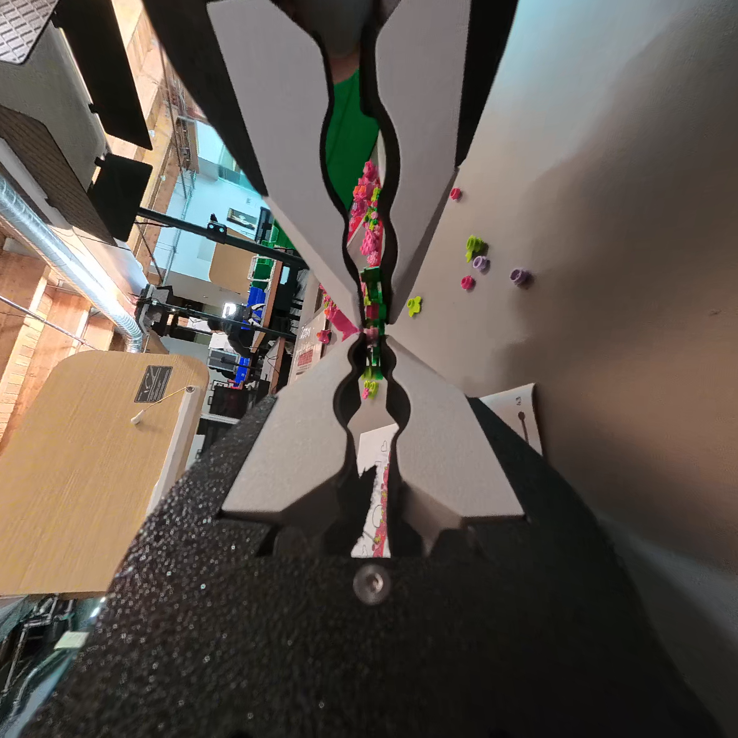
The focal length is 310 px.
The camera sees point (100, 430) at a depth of 46.7 cm.
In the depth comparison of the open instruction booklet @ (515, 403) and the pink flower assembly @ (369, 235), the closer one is the open instruction booklet.
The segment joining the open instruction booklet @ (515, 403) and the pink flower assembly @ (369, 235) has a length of 23.4 cm.
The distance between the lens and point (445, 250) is 21.0 cm.
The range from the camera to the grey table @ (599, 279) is 11.2 cm.
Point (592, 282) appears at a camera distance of 11.4 cm.
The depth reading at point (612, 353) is 10.3 cm.
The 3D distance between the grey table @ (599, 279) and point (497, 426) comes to 7.3 cm.
